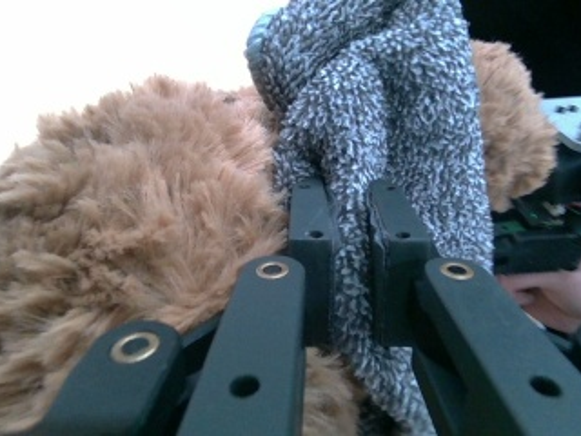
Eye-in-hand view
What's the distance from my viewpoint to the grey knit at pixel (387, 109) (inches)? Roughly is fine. It's about 5 inches away.
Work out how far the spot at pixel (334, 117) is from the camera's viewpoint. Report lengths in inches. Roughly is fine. Its depth is about 4 inches.
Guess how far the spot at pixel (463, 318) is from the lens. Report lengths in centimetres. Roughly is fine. Roughly 6 centimetres from the viewpoint.
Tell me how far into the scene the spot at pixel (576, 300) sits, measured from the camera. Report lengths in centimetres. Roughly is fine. Approximately 23 centimetres.
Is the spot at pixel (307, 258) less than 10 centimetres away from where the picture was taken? Yes.
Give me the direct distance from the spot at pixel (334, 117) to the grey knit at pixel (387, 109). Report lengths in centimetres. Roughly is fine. About 2 centimetres, straight-line.
